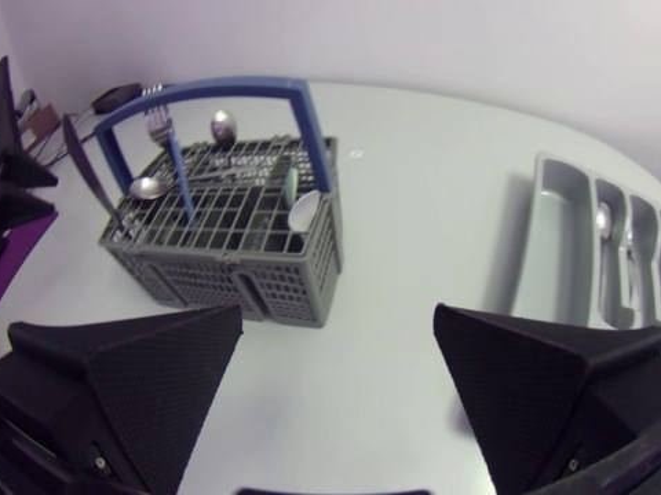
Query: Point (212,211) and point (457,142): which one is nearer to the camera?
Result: point (212,211)
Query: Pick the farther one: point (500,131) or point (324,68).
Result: point (324,68)
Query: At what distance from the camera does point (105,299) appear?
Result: about 34.8 cm
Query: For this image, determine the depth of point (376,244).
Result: about 35.6 cm
